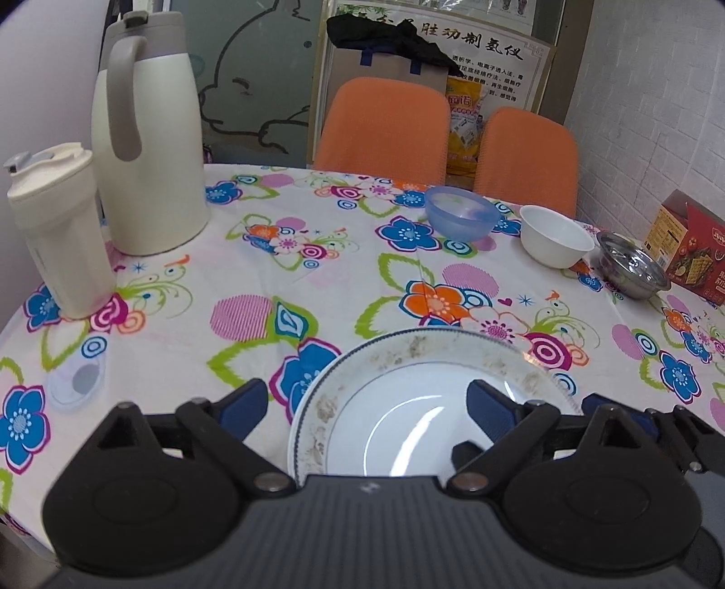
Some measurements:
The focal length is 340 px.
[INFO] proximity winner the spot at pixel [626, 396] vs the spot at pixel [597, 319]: spot at pixel [626, 396]
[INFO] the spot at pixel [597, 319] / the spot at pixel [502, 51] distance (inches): 50
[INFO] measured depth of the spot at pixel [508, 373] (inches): 8
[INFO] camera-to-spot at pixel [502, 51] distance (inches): 40
